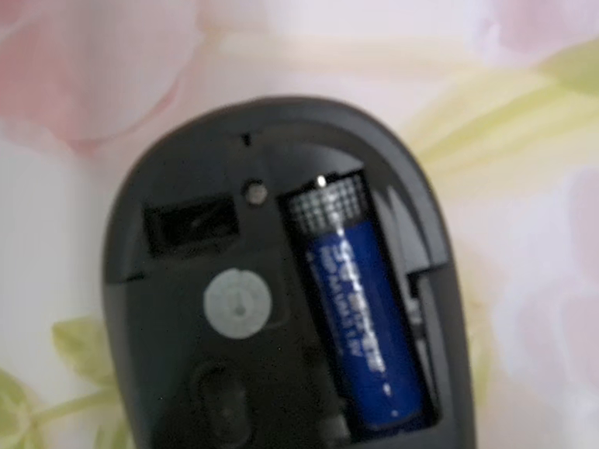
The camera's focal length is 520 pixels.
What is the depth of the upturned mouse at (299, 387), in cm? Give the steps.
Real span ≈ 5.7 cm
Edges: (128, 421), (468, 355)
Span in the image = √((468 - 128)² + (421 - 355)²) = 346 px
Distance from the camera = focal length × real span / span in the image = 520 × 5.7 / 346 = 8.6 cm
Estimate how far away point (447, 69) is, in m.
0.10
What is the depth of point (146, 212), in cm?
8.4
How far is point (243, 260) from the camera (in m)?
0.08
